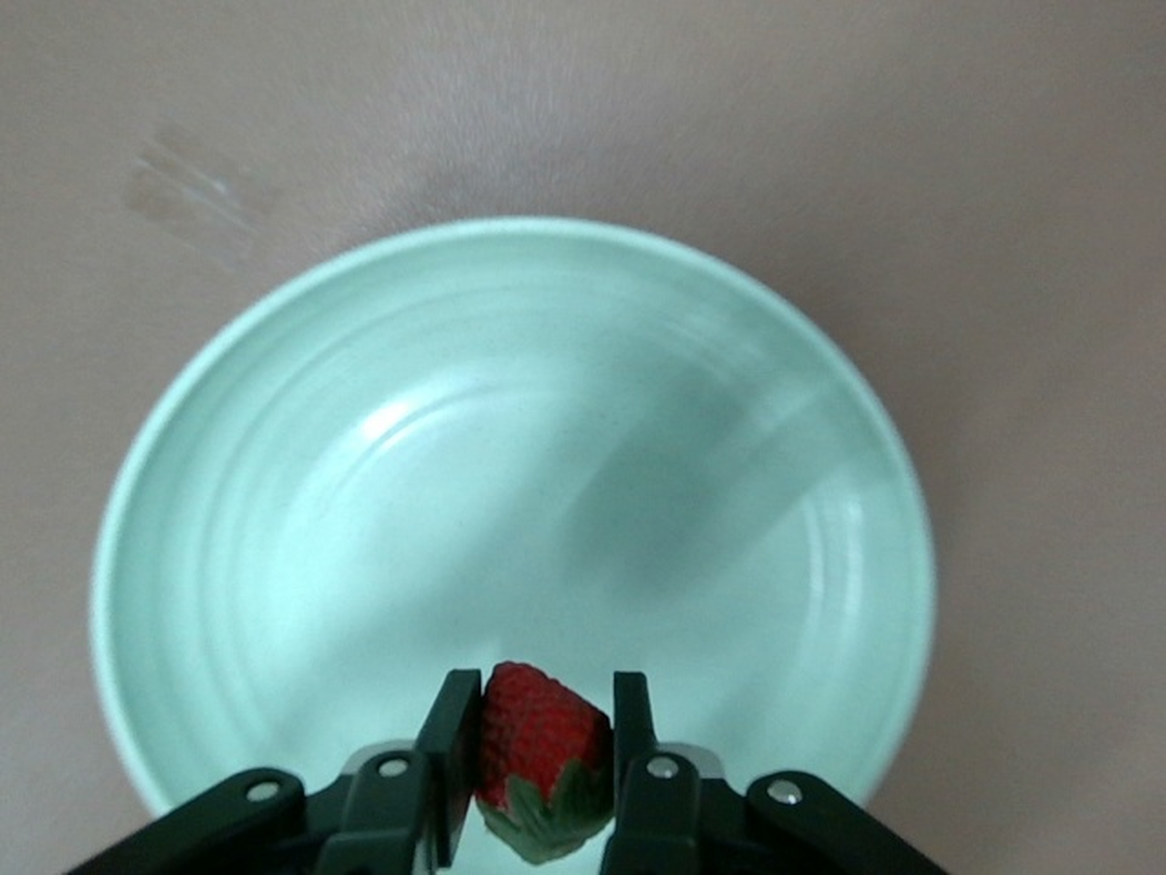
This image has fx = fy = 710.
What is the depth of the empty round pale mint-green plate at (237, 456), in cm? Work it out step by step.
Real size ≈ 18.7 cm
Opposite edges: (102, 520), (924, 507)
Size in pixels = √((924 − 102)² + (520 − 507)²) = 822 px
Depth = focal length × real size / size in pixels = 710 × 18.7 / 822 = 16.2 cm
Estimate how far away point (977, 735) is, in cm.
21.8
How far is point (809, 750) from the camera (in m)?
0.192
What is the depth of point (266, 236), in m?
0.167
